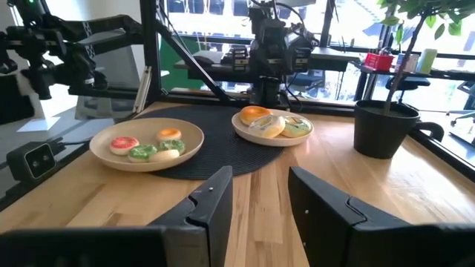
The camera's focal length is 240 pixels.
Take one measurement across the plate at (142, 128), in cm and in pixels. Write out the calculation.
True span ≈ 18.6 cm
Edge pixels: (90, 149), (202, 140)
Span in the image = √((202 - 90)² + (149 - 140)²) = 112 px
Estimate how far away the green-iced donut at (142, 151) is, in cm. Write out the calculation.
True span ≈ 4.3 cm
Edge pixels: (128, 153), (154, 153)
Span in the image = 154 - 128 = 26 px
Distance = focal length · true span / span in the image = 240 · 4.3 / 26 = 39.7 cm
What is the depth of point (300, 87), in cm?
354.8
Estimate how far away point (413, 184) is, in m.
0.422
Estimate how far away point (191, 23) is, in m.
3.233
